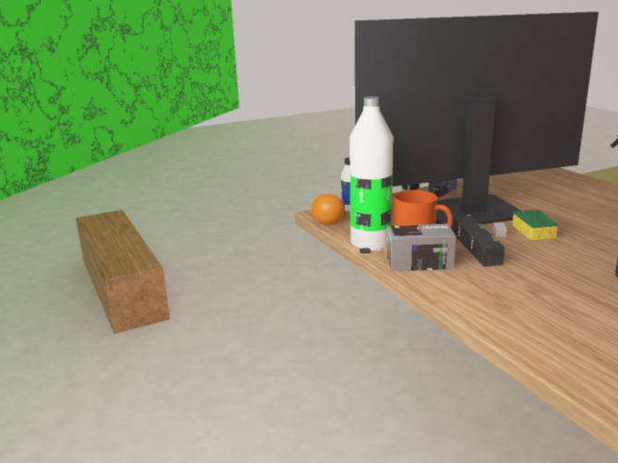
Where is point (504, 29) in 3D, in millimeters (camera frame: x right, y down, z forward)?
(431, -444, 1340)

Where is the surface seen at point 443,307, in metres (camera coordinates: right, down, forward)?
(0.234, 0.132, 1.061)

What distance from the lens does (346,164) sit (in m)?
1.495

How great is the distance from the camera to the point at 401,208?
1.277m

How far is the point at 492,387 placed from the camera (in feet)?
6.473

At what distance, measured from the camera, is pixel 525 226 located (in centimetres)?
133.1

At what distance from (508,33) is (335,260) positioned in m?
1.711

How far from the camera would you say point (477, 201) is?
144.9 cm

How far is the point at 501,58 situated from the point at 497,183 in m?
0.428

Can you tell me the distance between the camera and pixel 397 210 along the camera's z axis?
1.289 meters

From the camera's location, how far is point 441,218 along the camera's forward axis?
4.695ft

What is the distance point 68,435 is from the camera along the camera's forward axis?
1846 millimetres

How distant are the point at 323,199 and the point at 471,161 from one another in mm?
352

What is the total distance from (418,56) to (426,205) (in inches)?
12.78

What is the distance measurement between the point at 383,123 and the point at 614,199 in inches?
28.02

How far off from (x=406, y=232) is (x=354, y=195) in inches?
5.92

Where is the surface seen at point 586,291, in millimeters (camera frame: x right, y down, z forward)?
(501, 109, 1093)

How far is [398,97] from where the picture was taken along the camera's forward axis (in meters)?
1.333
